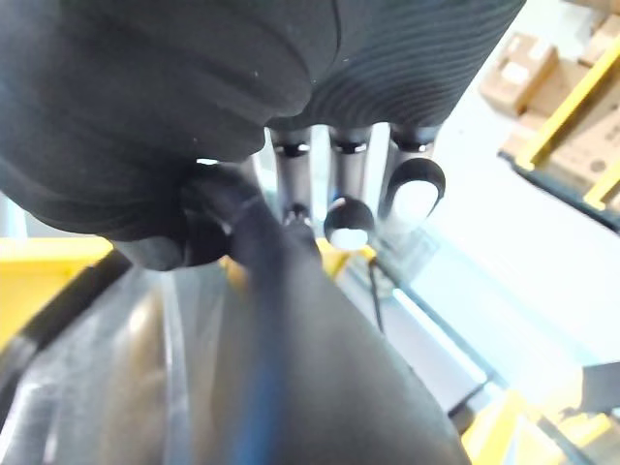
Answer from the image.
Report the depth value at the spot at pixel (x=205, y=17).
~1.6 inches

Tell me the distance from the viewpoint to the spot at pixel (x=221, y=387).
~2.9 inches

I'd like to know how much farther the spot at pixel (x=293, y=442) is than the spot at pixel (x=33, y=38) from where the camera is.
~1.6 inches

